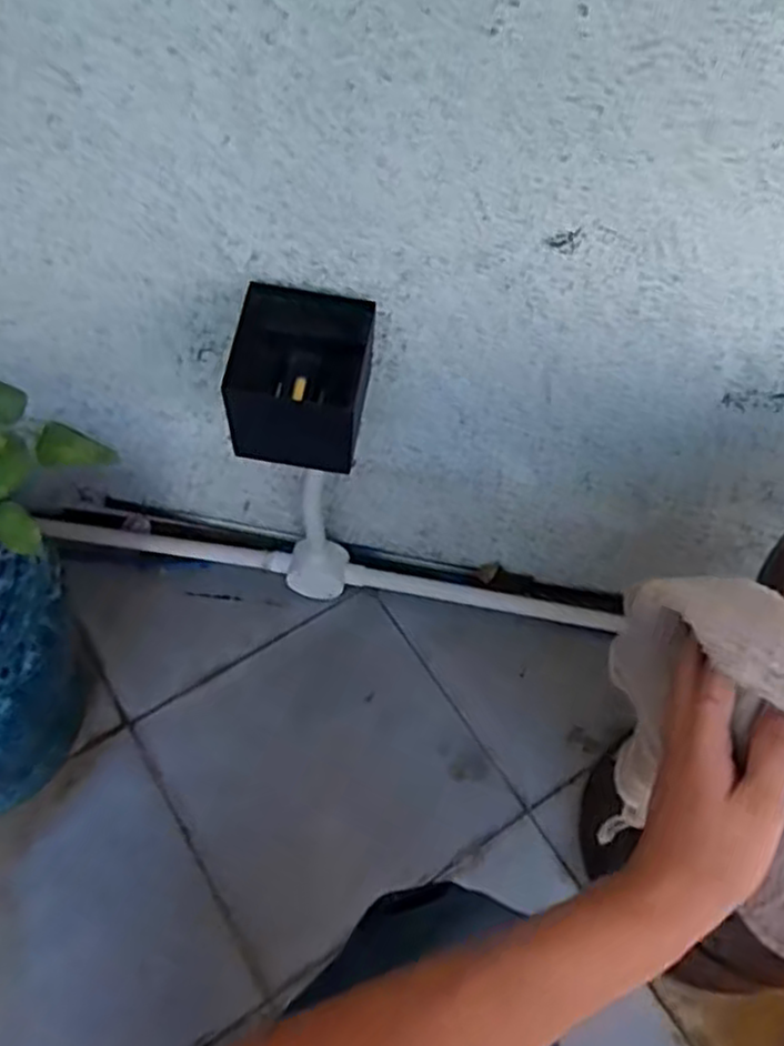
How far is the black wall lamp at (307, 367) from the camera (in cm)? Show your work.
Endpoints: (311, 290), (281, 464)
True span ≈ 13.9 cm
Span in pixels = sqrt((311 - 281)^2 + (464 - 290)^2) = 177 px
Focal length ≈ 800 px
Distance from the camera = focal length * true span / span in pixels = 800 * 13.9 / 177 = 62.8 cm
